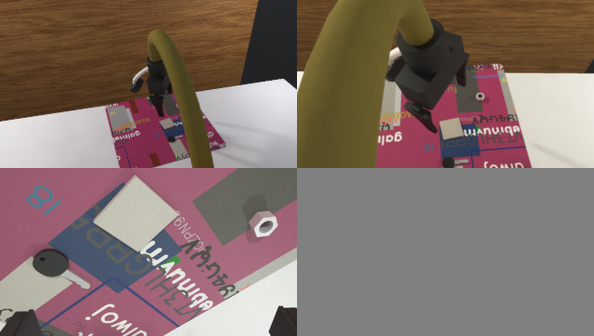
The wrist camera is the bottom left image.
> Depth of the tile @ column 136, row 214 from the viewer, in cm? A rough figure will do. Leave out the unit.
18
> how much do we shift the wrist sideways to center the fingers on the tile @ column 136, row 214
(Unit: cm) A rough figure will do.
left: 1
